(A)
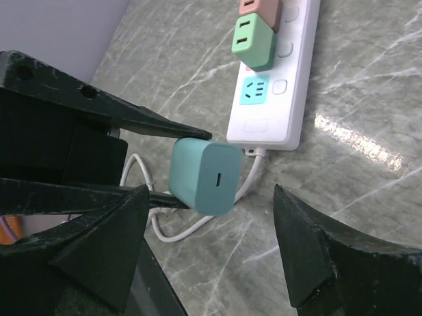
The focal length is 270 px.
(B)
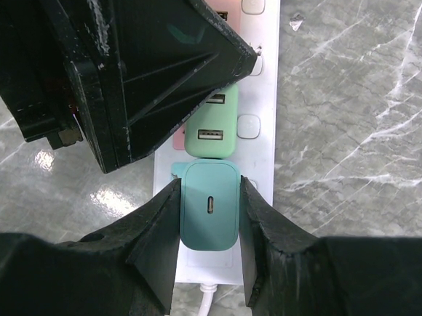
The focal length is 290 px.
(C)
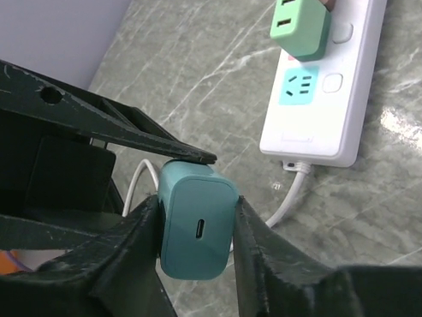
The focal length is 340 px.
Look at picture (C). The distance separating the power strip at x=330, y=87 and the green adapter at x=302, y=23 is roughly 0.05 metres.
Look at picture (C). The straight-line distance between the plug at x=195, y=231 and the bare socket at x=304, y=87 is 0.19 metres.
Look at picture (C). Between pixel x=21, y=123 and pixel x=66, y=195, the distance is 0.05 metres.
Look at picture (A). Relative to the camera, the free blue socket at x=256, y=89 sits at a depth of 0.29 metres.
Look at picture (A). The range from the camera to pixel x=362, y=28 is 0.26 metres.
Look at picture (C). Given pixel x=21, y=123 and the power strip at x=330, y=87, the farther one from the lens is the power strip at x=330, y=87.
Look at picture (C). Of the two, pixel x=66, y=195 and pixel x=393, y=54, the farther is pixel x=393, y=54.
